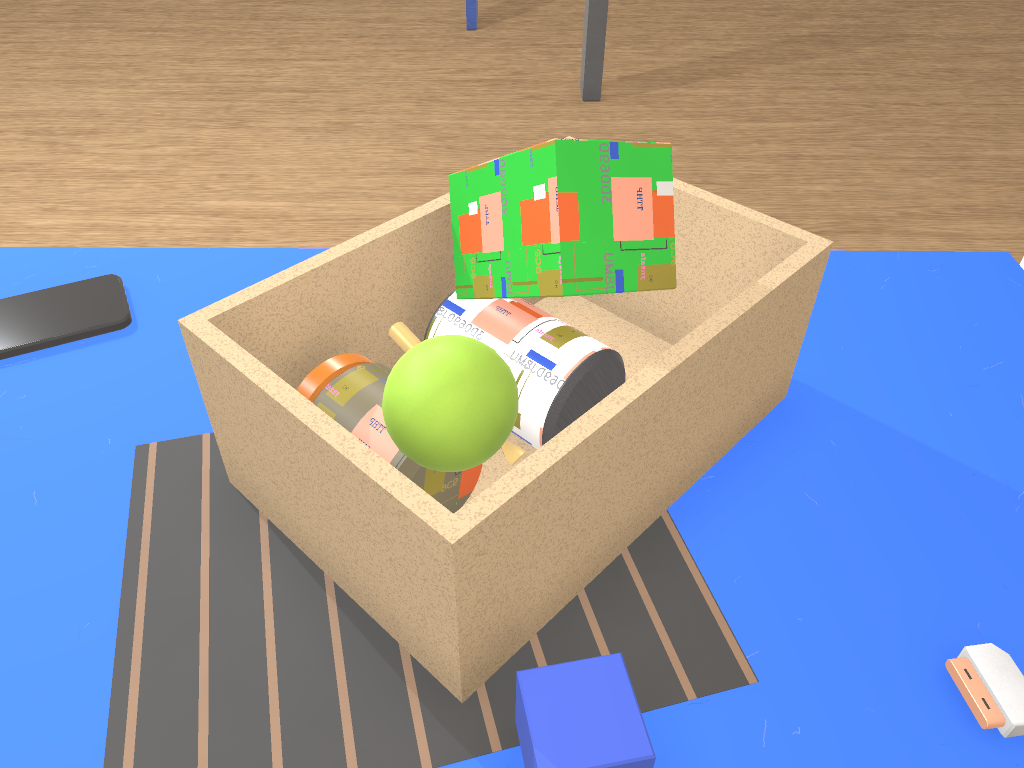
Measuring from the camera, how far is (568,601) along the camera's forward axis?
0.43 meters

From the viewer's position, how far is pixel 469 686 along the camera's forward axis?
38.3 centimetres

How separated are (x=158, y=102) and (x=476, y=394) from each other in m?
2.44

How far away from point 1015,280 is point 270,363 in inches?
22.82

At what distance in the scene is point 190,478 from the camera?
492 mm

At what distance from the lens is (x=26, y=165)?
210.6cm

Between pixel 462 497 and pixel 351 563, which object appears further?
pixel 462 497

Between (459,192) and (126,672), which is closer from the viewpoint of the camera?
(126,672)

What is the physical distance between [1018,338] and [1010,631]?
270mm

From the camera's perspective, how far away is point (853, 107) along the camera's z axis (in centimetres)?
243.1

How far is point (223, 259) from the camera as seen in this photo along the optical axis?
2.206 feet

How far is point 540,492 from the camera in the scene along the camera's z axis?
34.2cm

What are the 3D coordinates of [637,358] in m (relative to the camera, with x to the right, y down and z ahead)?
(0.088, -0.018, 0.576)

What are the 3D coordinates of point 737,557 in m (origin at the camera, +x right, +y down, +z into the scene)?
(0.124, 0.095, 0.452)

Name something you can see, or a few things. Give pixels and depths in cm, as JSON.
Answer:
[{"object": "plug", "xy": [990, 687], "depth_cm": 38.2}]

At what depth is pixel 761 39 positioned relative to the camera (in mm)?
2868

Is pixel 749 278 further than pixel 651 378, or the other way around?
pixel 749 278

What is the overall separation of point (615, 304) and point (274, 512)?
11.41 inches
